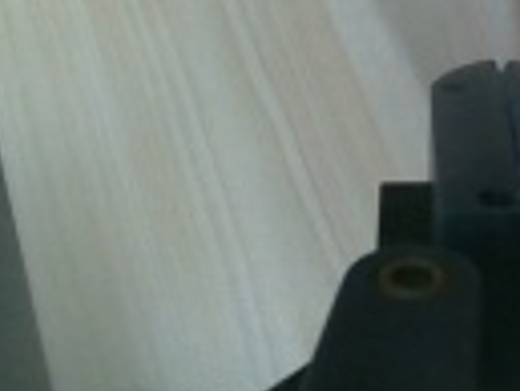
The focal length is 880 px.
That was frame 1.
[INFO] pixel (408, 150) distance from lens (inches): 9
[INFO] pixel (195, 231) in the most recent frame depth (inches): 10
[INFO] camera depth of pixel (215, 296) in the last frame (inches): 9
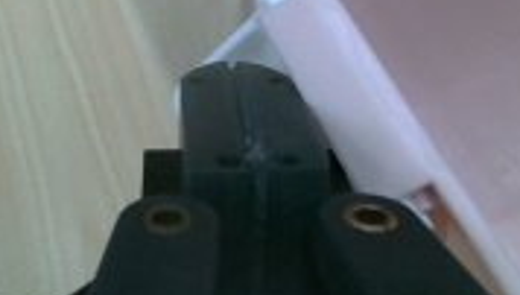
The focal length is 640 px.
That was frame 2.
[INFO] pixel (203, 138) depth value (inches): 3
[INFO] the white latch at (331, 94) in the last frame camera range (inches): 3
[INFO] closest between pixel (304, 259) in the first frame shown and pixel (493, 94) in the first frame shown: pixel (493, 94) in the first frame shown
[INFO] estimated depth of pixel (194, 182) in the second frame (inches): 3
